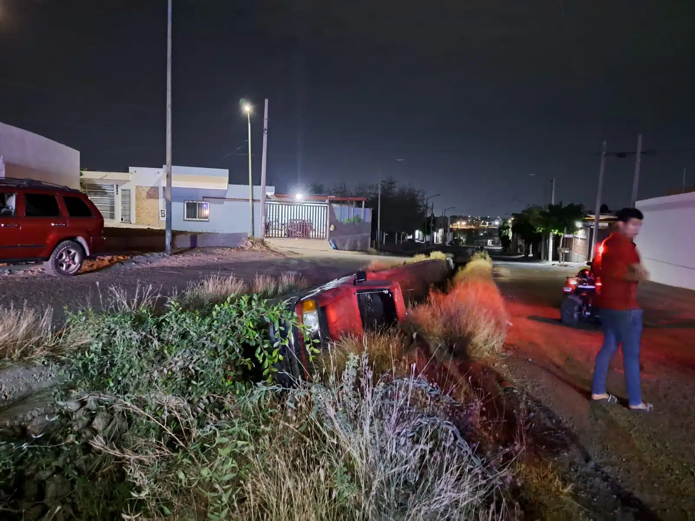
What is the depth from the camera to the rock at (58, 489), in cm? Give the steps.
Edge pixels: (56, 474), (56, 499)
Actual size parallel to the image plane ≈ 19.0 cm
Apparent size = 499 - 474 = 25 px
Focal length ≈ 520 px
Depth = focal length × actual size / apparent size = 520 × 19.0 / 25 = 395.2 cm
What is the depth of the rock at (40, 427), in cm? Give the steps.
Edge pixels: (28, 435), (57, 415)
Actual size parallel to the image plane ≈ 29.9 cm
Apparent size = √((57 - 28)² + (435 - 415)²) = 35 px
Depth = focal length × actual size / apparent size = 520 × 29.9 / 35 = 444.2 cm
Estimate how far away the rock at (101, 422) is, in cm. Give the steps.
Edge pixels: (107, 412), (94, 429)
Actual size parallel to the image plane ≈ 18.6 cm
Apparent size = √((107 - 94)² + (429 - 412)²) = 21 px
Depth = focal length × actual size / apparent size = 520 × 18.6 / 21 = 460.6 cm
